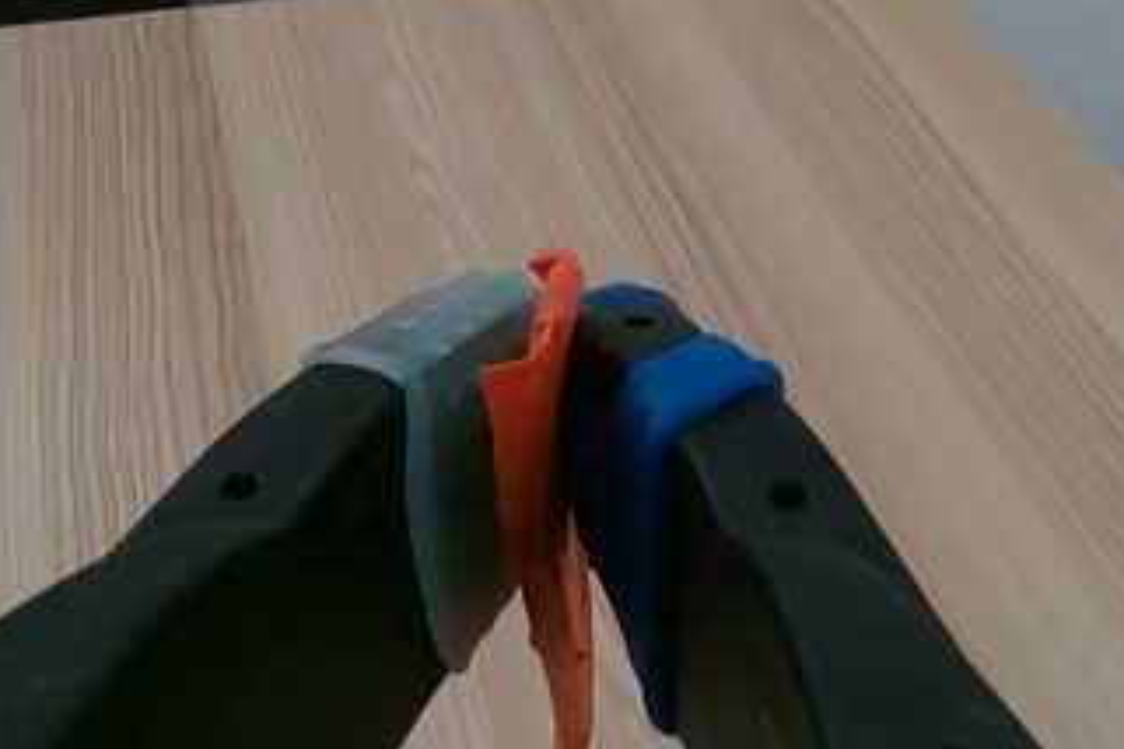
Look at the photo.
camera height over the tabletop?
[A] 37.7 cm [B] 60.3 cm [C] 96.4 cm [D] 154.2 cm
A
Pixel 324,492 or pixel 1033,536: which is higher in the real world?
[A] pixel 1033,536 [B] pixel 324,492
B
